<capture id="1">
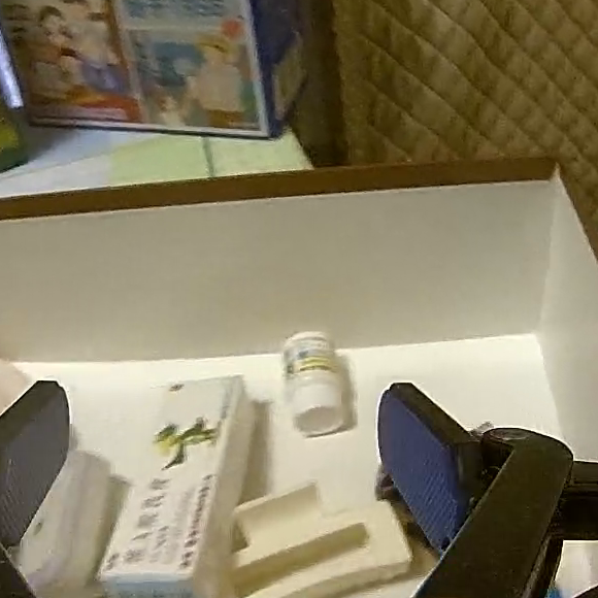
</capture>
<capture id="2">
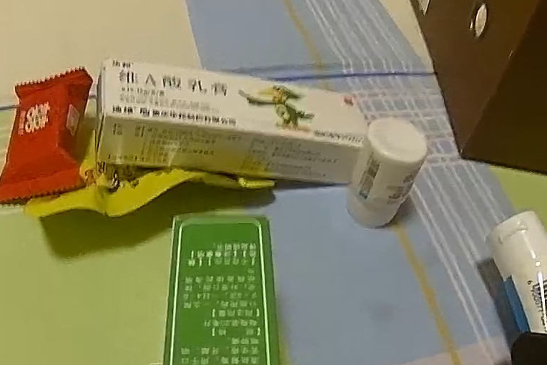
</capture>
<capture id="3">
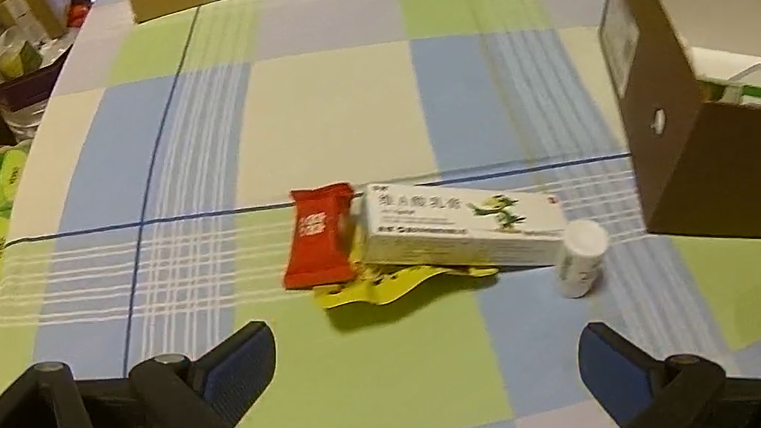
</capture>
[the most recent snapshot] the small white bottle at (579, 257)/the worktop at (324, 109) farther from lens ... worktop
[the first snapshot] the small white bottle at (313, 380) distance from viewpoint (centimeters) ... 36.5
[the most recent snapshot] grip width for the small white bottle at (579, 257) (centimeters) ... 2.7
